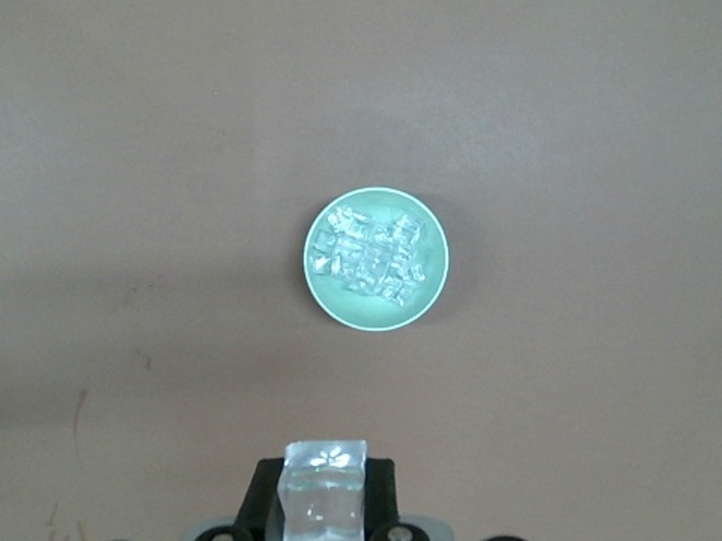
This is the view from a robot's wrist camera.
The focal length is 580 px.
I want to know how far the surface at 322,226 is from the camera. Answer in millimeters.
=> approximately 558 millimeters
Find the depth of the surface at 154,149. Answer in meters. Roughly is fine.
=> approximately 0.58 meters
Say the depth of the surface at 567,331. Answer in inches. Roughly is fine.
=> approximately 24 inches
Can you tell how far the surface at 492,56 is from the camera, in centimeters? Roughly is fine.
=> approximately 57 centimeters
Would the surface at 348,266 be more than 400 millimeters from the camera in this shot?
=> yes
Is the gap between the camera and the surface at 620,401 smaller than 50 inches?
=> yes
